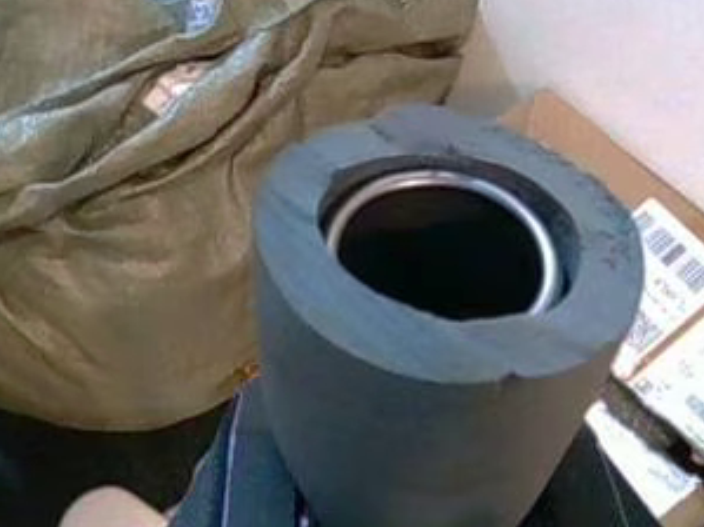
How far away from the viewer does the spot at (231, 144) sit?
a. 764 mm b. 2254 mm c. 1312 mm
a
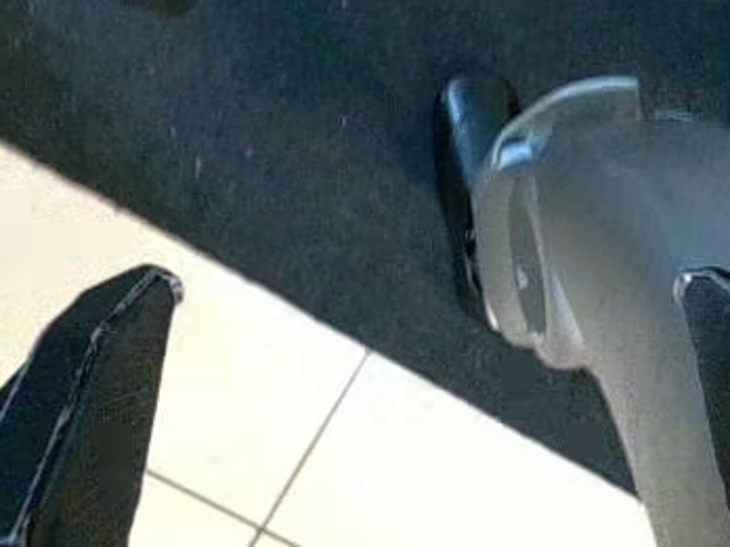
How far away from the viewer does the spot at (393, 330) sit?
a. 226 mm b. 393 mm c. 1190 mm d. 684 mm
d
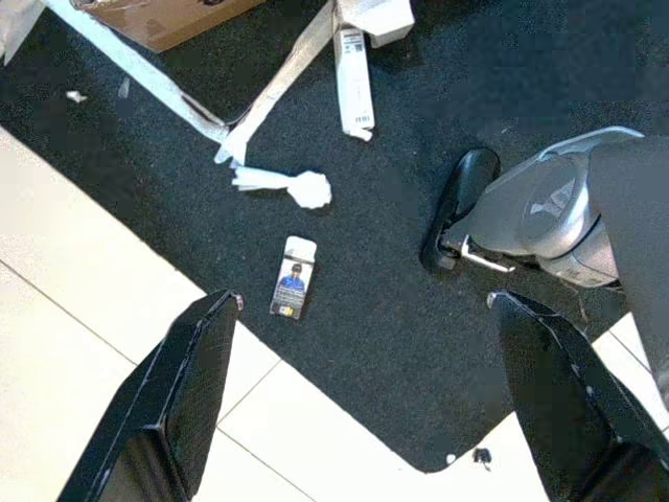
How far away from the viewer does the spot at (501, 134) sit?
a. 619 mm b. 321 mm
a
